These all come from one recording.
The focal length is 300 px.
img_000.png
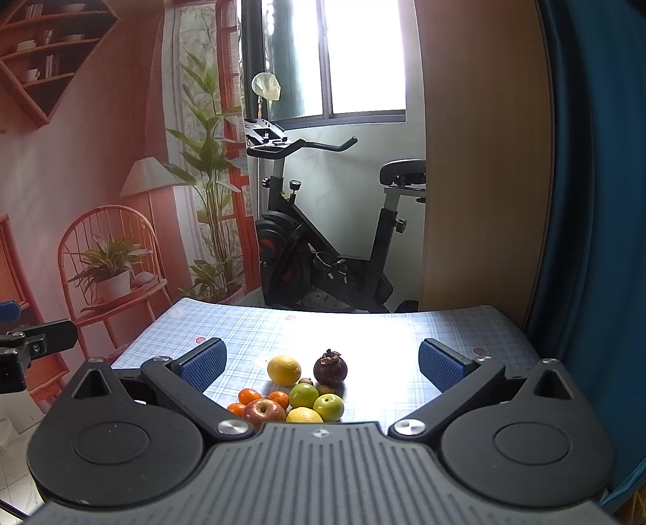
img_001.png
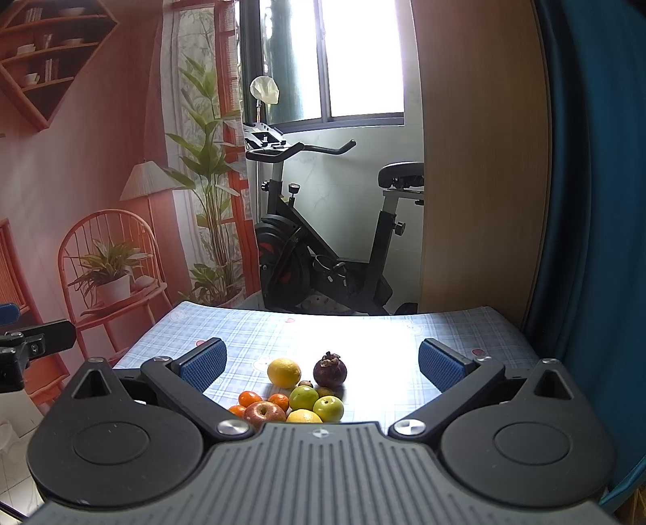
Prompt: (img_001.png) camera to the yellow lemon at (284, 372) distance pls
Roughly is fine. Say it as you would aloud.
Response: forty-nine centimetres

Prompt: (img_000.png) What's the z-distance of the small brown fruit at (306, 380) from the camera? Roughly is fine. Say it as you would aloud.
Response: forty-nine centimetres

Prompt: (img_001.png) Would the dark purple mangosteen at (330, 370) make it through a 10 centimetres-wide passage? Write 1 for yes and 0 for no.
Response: 1

